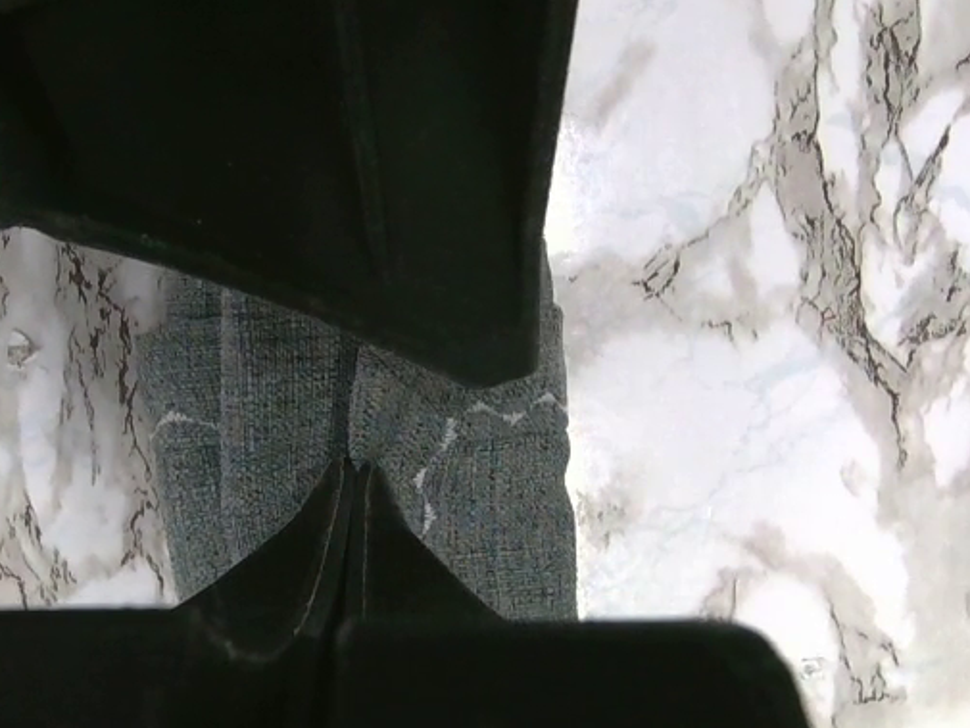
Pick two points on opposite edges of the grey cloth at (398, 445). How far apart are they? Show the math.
True size ≈ 9.2 cm
Opposite edges: (155, 450), (568, 443)
Size in the image = sqrt((568 - 155)^2 + (450 - 443)^2) = 413 px
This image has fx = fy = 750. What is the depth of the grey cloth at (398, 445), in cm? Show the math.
Depth = focal length * true size / size in the image = 750 * 9.2 / 413 = 16.7 cm
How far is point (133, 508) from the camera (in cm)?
17.6
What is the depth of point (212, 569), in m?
0.166
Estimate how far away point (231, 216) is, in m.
0.092
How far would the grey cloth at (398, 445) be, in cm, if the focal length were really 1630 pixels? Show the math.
Depth = focal length * true size / size in the image = 1630 * 9.2 / 413 = 36.3 cm
